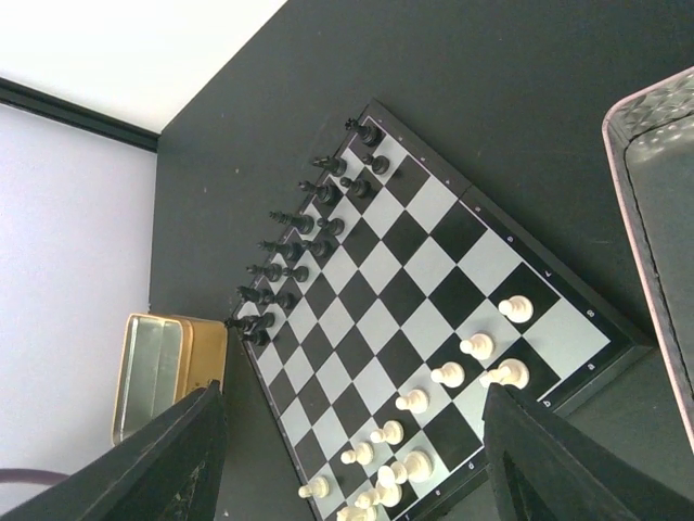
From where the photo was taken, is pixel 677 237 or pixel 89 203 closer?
pixel 677 237

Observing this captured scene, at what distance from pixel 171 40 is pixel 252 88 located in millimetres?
167

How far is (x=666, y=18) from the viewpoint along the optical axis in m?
0.234

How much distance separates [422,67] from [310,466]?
34.7 cm

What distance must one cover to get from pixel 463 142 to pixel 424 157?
3.0 centimetres

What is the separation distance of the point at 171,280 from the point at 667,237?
0.607 meters

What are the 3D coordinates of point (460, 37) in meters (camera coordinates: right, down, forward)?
(0.093, -0.176, 0.331)

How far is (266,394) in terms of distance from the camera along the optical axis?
0.413 m

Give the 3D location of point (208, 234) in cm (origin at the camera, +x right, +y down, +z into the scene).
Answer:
(-18.4, -3.7, 58.2)

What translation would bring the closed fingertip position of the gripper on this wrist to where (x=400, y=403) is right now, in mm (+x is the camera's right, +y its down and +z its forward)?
(35, 58, 178)

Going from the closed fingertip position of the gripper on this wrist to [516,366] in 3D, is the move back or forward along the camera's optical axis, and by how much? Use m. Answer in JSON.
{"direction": "forward", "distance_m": 0.144}

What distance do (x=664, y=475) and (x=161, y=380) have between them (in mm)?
597

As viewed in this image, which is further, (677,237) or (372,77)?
(372,77)

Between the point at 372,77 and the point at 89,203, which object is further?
the point at 89,203

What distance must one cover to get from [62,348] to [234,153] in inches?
16.53

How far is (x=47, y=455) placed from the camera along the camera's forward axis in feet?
2.022

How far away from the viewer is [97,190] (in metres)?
0.755

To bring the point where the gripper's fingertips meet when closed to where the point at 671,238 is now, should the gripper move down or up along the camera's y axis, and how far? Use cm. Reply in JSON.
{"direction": "up", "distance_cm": 4.5}

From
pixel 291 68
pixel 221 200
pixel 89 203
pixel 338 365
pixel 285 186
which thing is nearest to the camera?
pixel 338 365

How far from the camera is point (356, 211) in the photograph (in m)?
0.362

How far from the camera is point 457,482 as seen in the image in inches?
10.35

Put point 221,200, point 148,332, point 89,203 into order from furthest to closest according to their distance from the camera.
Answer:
1. point 89,203
2. point 148,332
3. point 221,200

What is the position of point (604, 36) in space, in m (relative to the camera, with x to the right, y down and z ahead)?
(0.159, -0.137, 0.255)

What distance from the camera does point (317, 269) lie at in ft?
1.263

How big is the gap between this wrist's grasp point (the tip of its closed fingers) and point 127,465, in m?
0.049

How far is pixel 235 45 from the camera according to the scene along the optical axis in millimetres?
626

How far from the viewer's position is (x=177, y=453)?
70 mm
